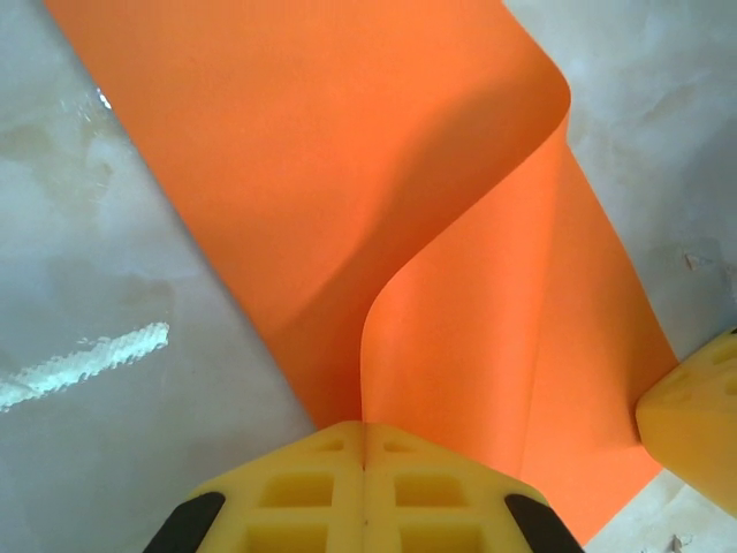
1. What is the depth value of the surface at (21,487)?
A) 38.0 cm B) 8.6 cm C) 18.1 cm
B) 8.6 cm
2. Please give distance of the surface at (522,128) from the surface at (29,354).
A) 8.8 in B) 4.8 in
B) 4.8 in
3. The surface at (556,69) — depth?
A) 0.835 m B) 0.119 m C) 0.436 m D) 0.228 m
B) 0.119 m
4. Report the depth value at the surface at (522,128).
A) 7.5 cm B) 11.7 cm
B) 11.7 cm
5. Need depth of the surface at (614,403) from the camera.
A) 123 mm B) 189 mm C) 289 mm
A) 123 mm
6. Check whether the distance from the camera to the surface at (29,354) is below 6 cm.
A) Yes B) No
B) No
